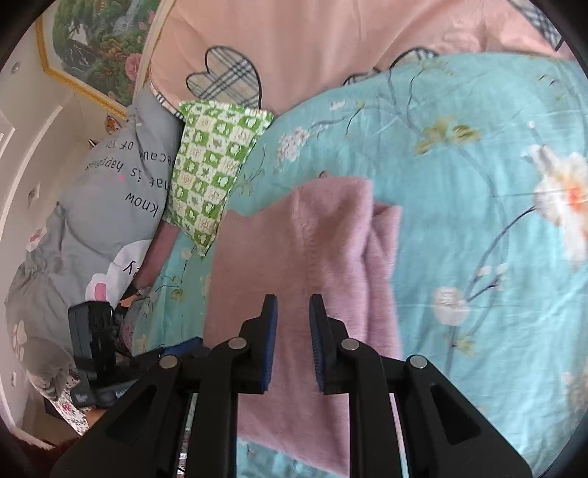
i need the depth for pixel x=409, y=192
~19.9 cm.
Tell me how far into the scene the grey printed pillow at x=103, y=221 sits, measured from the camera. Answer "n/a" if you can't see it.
~39.8 cm.
